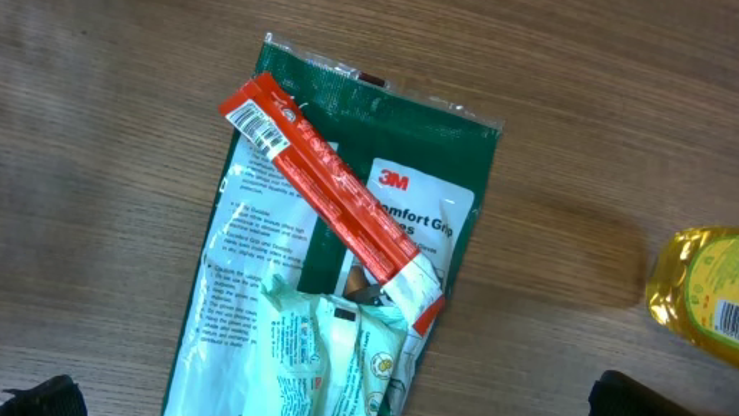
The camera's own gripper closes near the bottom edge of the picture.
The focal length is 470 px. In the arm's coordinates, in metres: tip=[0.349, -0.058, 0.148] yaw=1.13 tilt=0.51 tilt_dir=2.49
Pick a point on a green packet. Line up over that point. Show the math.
Green packet: pixel (415, 145)
Going straight down, the gripper lands at: (316, 320)
Gap right in the image ≈ 0.055 m
Gap up in the image ≈ 0.091 m
Image right, in the arm's axes = (cos(yaw), sin(yaw)) = (cos(1.13), sin(1.13)) = (0.427, 0.904)
Image up, in the arm's axes = (-sin(yaw), cos(yaw)) = (-0.904, 0.427)
Move = gap right * image right + gap up * image up = 0.055 * (0.427, 0.904) + 0.091 * (-0.904, 0.427) = (-0.059, 0.089) m
Goal = tip + move = (0.349, -0.058) + (-0.059, 0.089) = (0.290, 0.031) m
Distance to move = sqrt((-0.059)^2 + 0.089^2) = 0.107 m
Lined up already (within 0.02 m)? 0.107 >= 0.02, so no
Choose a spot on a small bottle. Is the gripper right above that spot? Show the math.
Small bottle: pixel (728, 280)
Going straight down, the gripper lands at: (316, 320)
Gap right in the image ≈ 0.187 m
Gap up in the image ≈ 0.019 m
Image right, in the arm's axes = (cos(yaw), sin(yaw)) = (cos(1.13), sin(1.13)) = (0.427, 0.904)
Image up, in the arm's axes = (-sin(yaw), cos(yaw)) = (-0.904, 0.427)
Move = gap right * image right + gap up * image up = 0.187 * (0.427, 0.904) + 0.019 * (-0.904, 0.427) = (0.063, 0.177) m
Goal = tip + move = (0.349, -0.058) + (0.063, 0.177) = (0.412, 0.119) m
Distance to move = sqrt(0.063^2 + 0.177^2) = 0.188 m
Lined up (within 0.02 m)? 0.188 >= 0.02, so no
